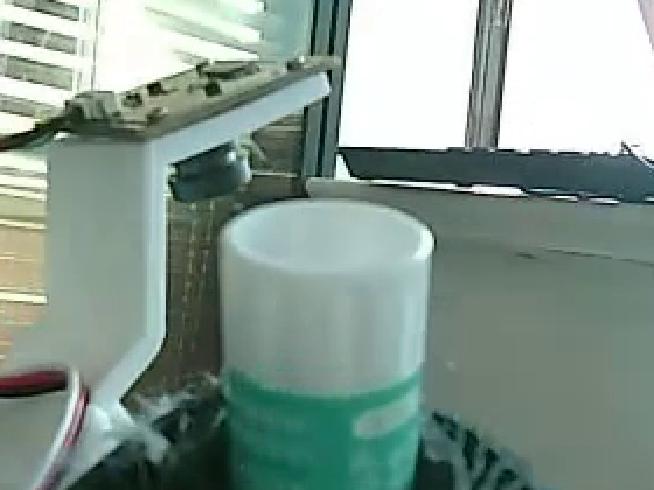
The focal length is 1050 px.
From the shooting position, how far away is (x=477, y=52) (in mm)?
908

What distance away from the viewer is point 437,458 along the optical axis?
11.4cm

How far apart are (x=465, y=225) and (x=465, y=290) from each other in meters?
0.057

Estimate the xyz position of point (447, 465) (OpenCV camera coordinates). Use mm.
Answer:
(13, 24, 112)

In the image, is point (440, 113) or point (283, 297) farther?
point (440, 113)

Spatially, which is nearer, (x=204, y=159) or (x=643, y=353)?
(x=204, y=159)

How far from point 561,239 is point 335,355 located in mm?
506

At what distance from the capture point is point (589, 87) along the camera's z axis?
0.998 meters

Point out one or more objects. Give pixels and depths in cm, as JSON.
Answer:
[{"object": "glue stick", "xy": [323, 435], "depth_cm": 10.6}]

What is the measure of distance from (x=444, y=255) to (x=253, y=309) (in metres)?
0.608

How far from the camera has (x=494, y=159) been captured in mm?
616

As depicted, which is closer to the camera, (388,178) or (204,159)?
(204,159)

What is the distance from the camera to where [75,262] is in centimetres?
17.4

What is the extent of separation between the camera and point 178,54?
0.777m

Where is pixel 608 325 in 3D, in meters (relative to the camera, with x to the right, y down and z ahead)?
(0.161, 0.046, 0.595)

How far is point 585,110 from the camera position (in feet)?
3.270

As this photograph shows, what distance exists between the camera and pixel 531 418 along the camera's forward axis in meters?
0.642

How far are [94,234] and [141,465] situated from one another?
6.9 cm
